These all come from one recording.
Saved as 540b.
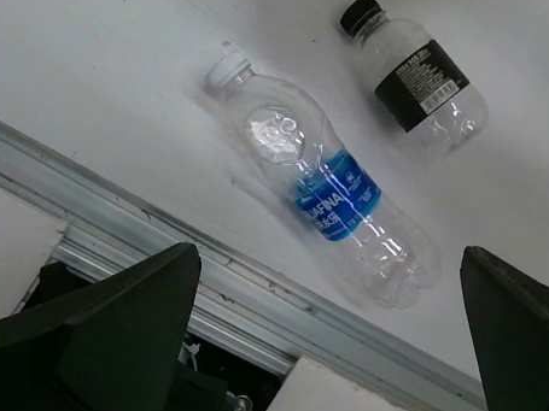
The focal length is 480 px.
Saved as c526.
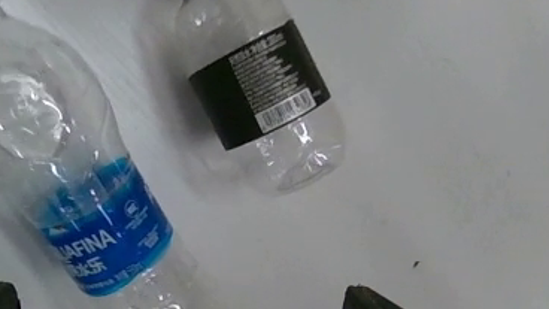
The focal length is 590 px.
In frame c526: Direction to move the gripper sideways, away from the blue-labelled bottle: right.
